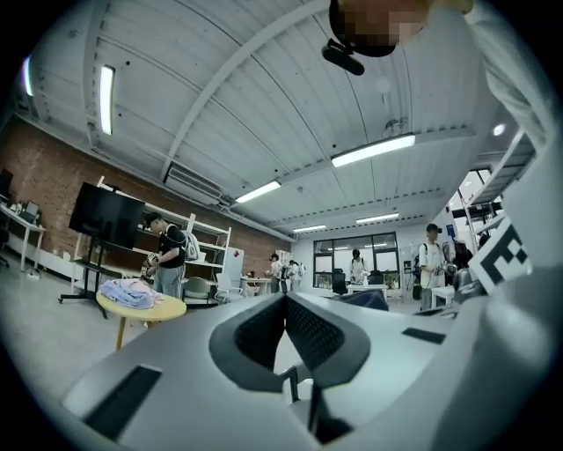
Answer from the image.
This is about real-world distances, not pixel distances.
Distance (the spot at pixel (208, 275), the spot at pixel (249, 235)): 1.94 metres.
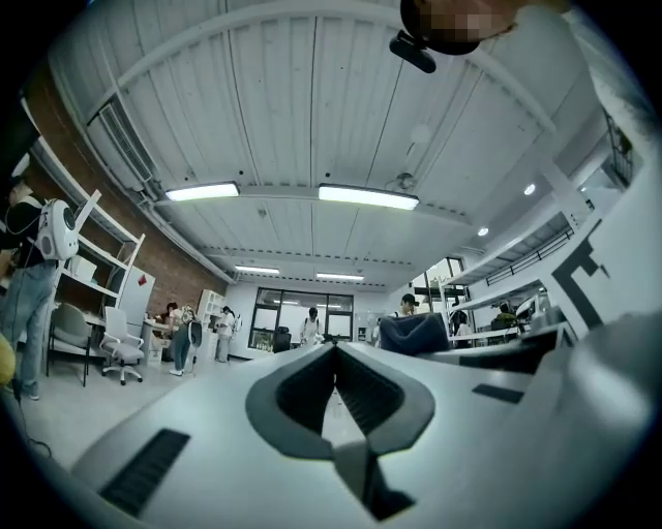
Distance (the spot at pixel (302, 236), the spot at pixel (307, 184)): 1.28 metres.
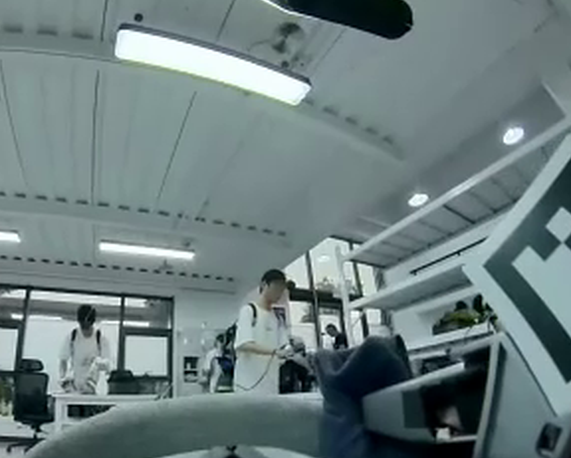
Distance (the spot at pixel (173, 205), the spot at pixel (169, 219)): 0.28 metres.
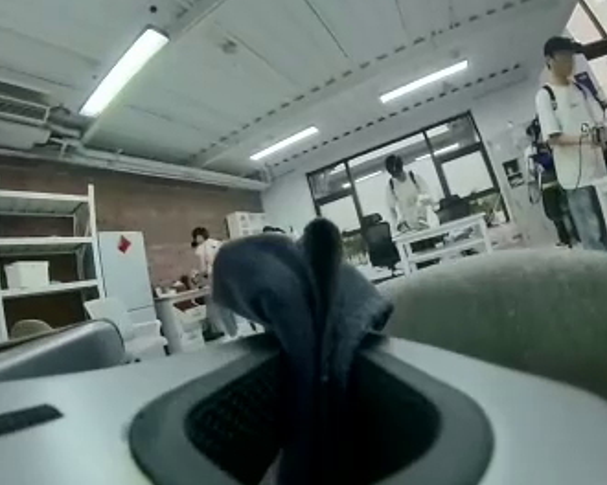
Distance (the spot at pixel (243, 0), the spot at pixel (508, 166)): 4.38 metres.
